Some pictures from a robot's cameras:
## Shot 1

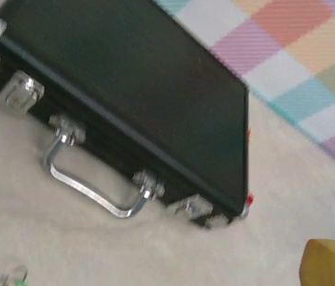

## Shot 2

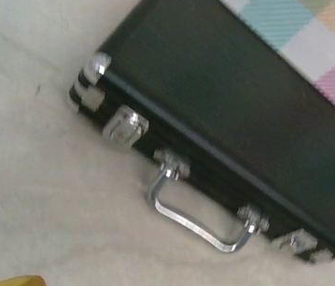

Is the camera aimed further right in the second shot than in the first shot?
no
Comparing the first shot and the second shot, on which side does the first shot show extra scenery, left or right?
right
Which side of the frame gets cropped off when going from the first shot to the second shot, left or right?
right
